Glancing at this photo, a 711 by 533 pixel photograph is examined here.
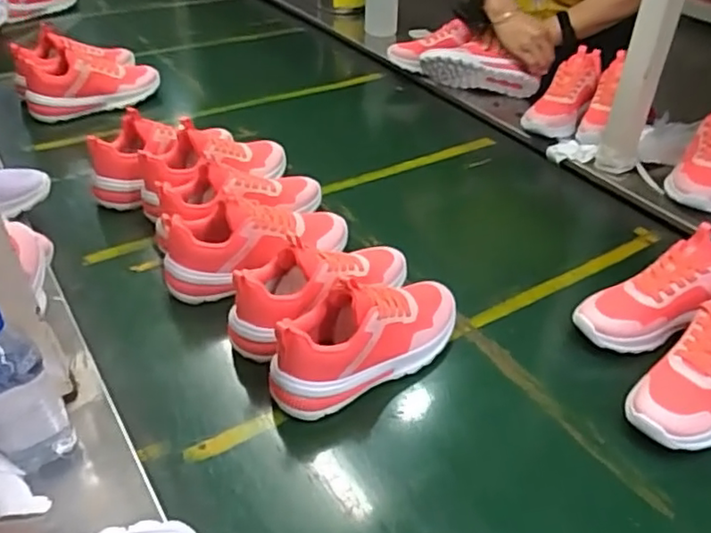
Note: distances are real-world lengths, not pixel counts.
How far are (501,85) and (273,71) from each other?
1.846ft

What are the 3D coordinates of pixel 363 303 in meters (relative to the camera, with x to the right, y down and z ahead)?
(0.008, 0.036, 0.600)

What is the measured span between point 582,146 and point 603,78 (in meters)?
0.139

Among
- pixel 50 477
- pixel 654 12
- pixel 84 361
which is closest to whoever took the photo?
pixel 50 477

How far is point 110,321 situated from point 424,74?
769 millimetres

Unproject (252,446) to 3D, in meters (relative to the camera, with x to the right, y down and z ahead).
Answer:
(-0.099, 0.174, 0.596)

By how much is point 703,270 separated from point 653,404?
18.0 cm

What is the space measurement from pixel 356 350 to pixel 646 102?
0.620 m

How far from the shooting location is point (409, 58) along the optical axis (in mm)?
1223

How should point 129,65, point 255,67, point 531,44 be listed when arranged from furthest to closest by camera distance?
point 255,67, point 129,65, point 531,44

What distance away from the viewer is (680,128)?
39.33 inches

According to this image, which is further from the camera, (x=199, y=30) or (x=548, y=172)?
(x=199, y=30)

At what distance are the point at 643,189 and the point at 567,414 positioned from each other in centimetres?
47.6

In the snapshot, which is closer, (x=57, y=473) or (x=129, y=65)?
(x=57, y=473)

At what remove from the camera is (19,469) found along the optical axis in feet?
1.727

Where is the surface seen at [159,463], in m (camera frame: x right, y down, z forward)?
(-0.181, 0.183, 0.581)

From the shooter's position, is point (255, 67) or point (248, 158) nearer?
point (248, 158)

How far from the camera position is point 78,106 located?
1.104 meters

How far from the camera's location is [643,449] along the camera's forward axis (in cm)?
59.5

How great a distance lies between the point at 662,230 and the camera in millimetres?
888

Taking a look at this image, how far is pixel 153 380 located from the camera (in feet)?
2.178

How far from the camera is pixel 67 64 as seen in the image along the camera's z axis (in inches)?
42.05

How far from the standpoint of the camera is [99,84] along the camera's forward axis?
110.6 centimetres
